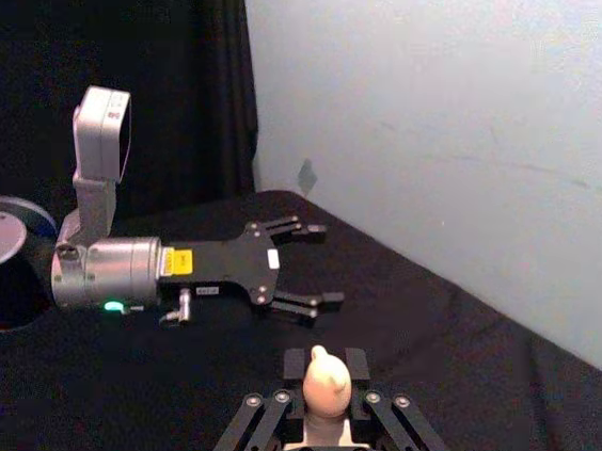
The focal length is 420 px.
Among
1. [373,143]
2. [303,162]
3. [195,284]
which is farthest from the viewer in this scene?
[303,162]

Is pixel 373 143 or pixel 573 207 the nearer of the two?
pixel 573 207

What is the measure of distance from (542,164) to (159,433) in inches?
17.29

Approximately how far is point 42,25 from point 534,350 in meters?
0.888

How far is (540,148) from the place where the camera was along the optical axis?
0.421 meters

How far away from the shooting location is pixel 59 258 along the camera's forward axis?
0.990ft

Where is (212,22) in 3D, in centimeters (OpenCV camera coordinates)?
(-17.6, -40.7, 84.3)

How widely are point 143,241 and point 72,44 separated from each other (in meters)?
0.612

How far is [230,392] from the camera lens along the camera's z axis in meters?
0.390

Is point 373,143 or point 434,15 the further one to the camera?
point 373,143

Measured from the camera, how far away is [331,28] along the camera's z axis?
2.131 feet

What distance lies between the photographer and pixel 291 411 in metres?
0.131

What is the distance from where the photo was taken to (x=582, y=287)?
0.416 meters

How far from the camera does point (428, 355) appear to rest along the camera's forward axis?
43.2 cm

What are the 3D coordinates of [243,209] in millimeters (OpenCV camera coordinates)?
(-107, -30, 795)

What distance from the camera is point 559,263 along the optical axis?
43.1cm

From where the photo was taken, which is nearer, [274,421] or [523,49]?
[274,421]

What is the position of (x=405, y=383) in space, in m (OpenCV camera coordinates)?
(0.100, 0.151, 0.399)

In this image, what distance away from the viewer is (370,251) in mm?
638

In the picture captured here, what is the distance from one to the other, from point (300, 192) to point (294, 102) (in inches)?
6.90

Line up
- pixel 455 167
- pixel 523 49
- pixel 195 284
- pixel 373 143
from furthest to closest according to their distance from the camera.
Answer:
pixel 373 143 → pixel 455 167 → pixel 523 49 → pixel 195 284

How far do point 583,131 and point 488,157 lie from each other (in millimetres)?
104

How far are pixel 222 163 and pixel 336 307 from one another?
0.663 m
